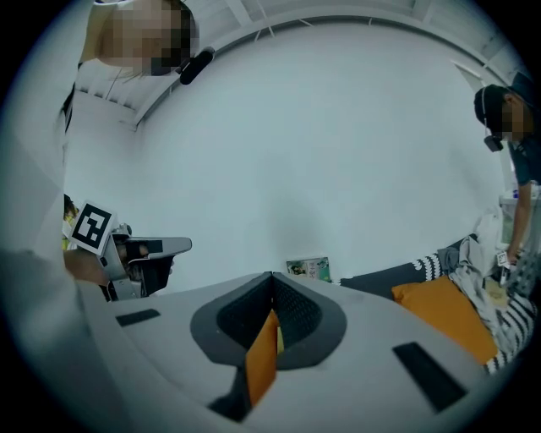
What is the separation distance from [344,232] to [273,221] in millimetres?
372

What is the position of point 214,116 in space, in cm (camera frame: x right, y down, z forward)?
(-43.2, -72.6, 76.5)

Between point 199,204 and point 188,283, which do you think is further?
point 188,283

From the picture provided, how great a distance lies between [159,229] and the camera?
3.391ft

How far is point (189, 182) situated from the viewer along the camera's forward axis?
0.856 metres

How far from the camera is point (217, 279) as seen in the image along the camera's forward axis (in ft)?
2.744

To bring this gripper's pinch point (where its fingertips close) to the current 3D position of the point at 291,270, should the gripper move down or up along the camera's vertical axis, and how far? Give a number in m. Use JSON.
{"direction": "down", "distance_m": 0.252}

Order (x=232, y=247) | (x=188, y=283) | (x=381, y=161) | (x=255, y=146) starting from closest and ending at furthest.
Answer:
(x=381, y=161)
(x=255, y=146)
(x=232, y=247)
(x=188, y=283)

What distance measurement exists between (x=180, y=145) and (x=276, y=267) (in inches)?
48.22

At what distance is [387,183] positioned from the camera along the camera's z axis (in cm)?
50.2

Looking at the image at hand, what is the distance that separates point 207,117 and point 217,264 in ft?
3.619

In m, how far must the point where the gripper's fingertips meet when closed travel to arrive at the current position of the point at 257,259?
0.663

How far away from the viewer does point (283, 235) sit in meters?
0.672

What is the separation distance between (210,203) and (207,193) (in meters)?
0.073

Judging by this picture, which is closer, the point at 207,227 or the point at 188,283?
the point at 207,227

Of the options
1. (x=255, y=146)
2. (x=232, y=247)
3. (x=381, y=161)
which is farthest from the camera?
(x=232, y=247)

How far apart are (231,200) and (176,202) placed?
576 millimetres

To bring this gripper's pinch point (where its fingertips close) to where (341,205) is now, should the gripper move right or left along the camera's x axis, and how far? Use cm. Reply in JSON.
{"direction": "right", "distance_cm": 34.9}

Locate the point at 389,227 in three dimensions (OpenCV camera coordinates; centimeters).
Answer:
(59.6, 7.3, 51.2)

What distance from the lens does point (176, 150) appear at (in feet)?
2.954

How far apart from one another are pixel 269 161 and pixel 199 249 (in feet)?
2.589

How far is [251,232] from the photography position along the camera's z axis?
72.6cm

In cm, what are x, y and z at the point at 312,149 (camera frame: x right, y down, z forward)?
(20.7, -33.2, 60.1)

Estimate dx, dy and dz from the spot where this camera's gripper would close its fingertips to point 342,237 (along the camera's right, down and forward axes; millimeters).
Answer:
(361, 66, 479)

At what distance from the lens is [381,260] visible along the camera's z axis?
528 millimetres

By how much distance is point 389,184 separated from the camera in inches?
19.65
